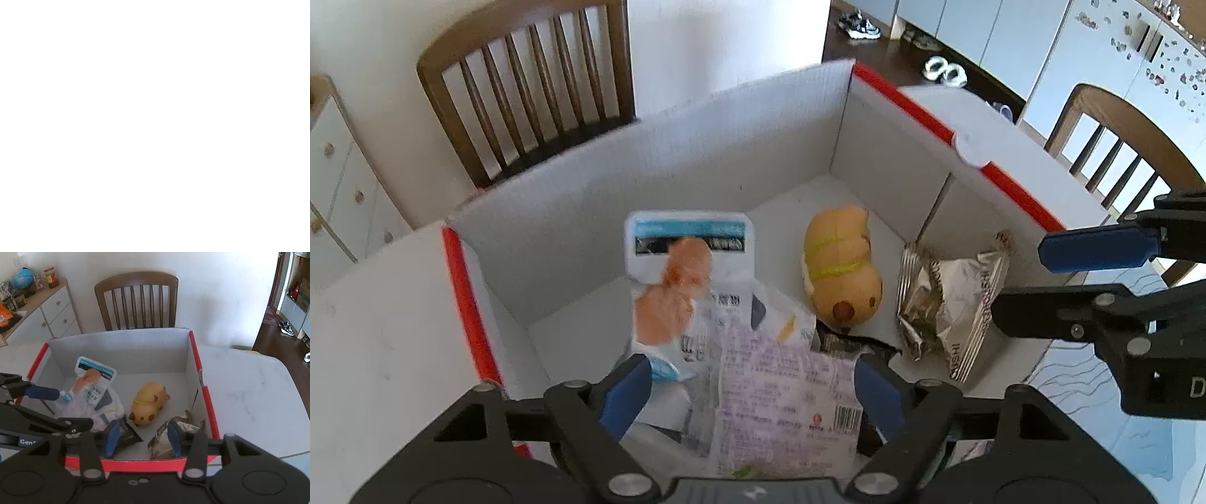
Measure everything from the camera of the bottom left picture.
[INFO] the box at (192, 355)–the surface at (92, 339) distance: 18 cm
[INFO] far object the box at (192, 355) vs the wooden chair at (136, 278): The wooden chair
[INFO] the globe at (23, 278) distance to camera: 70 cm
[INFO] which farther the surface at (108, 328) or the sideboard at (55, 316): The surface at (108, 328)
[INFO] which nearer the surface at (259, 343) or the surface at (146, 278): The surface at (146, 278)
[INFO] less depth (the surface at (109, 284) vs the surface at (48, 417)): The surface at (48, 417)
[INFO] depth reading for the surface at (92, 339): 29 cm
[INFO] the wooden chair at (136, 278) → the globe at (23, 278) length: 73 cm
